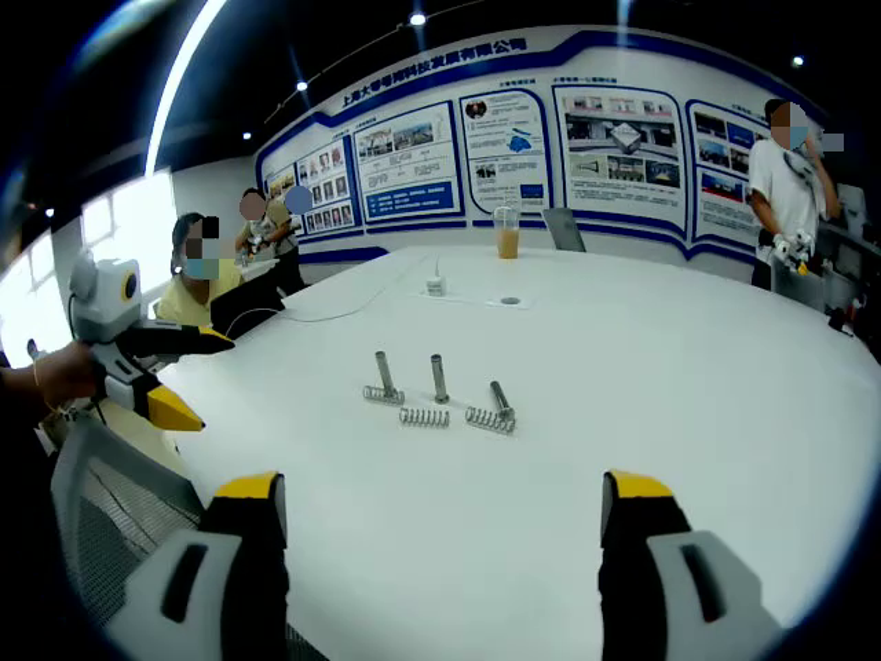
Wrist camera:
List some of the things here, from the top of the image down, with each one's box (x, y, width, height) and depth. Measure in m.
wall poster: [553, 85, 134, 152], 1.402 m
wall poster: [460, 90, 91, 123], 1.774 m
wall poster: [354, 102, 109, 121], 2.320 m
wall poster: [295, 138, 62, 97], 2.806 m
wall poster: [267, 164, 37, 71], 3.218 m
plastic cup with drink: [493, 207, 26, 52], 0.860 m
gray mesh chair: [542, 208, 44, 44], 1.183 m
black laptop: [211, 271, 73, 68], 0.589 m
metal bolt: [376, 351, 19, 46], 0.325 m
metal bolt: [431, 354, 19, 49], 0.305 m
metal bolt: [490, 381, 25, 39], 0.286 m
metal spring: [363, 386, 42, 20], 0.347 m
metal spring: [465, 406, 50, 28], 0.296 m
metal spring: [399, 408, 51, 20], 0.298 m

